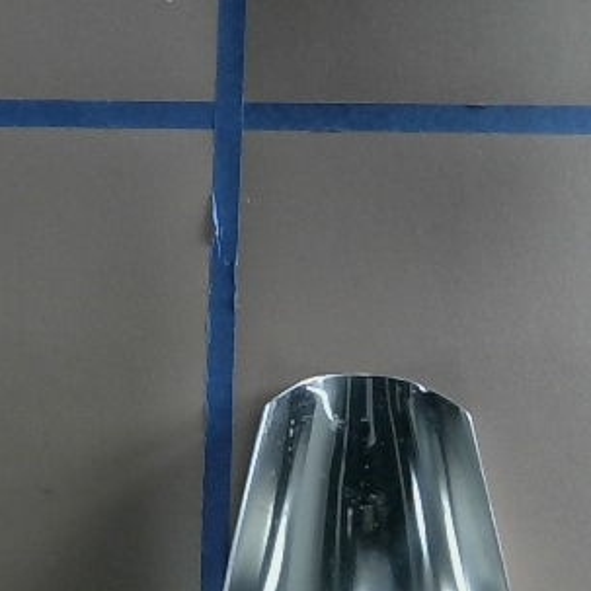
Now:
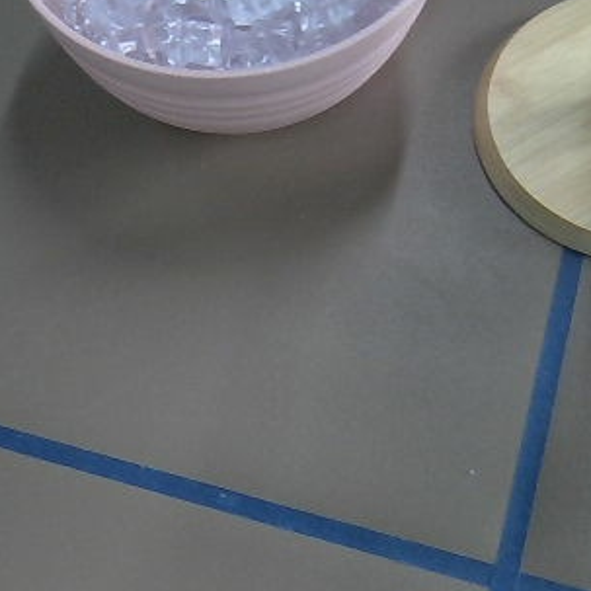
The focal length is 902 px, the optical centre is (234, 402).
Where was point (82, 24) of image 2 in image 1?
out of view
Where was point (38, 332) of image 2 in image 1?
out of view
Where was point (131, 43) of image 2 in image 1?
out of view
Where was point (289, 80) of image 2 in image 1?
out of view
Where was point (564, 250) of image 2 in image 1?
out of view
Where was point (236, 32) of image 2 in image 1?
out of view
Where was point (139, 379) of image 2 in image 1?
out of view
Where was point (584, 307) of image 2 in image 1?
out of view
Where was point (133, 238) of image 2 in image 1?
out of view
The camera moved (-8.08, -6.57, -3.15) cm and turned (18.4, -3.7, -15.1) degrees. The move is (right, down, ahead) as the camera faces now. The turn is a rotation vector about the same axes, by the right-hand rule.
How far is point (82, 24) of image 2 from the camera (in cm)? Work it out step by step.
In image 1: out of view, so can't triangulate
Depth ≈ 41.5 cm
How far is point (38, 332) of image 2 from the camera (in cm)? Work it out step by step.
In image 1: out of view, so can't triangulate
Depth ≈ 43.0 cm
